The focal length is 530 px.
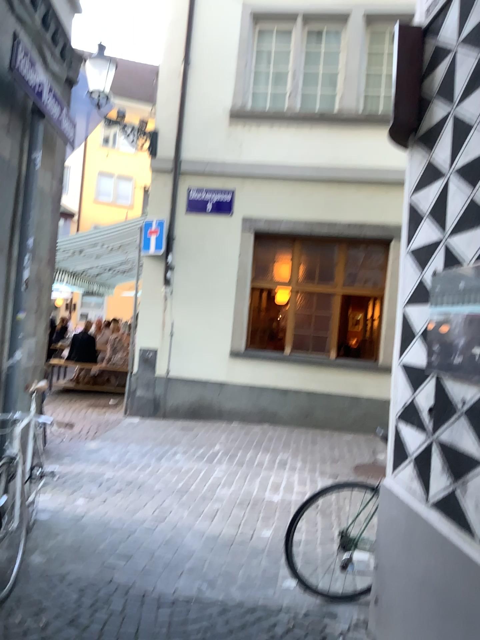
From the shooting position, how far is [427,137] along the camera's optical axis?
2.36 m

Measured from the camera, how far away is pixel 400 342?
8.22 ft

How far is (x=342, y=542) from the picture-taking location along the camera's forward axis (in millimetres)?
3232

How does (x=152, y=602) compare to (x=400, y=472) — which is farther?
(x=152, y=602)

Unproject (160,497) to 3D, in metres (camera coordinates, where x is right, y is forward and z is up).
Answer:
(-0.65, 4.36, -1.51)

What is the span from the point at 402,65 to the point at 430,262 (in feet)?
3.49

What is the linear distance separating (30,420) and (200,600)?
1.29m

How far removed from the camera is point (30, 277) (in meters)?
3.37

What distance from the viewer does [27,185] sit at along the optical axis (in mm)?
3324

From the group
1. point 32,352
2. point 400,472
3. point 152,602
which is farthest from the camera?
point 32,352

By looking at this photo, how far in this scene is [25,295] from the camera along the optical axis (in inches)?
130

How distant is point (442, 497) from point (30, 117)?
3.09m

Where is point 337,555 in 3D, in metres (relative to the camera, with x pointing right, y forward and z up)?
(0.62, 3.36, -1.53)

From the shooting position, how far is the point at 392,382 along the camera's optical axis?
2527 mm

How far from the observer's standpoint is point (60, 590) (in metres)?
2.69

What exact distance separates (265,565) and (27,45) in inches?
131

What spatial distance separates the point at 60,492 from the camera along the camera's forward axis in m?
4.21

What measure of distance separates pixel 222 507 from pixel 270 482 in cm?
72

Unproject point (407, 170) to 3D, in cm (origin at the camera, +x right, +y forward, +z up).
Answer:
(82, 258, 69)

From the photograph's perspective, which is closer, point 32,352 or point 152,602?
point 152,602

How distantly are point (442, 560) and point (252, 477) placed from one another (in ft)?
10.5

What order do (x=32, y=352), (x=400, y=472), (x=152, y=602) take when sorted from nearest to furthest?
1. (x=400, y=472)
2. (x=152, y=602)
3. (x=32, y=352)
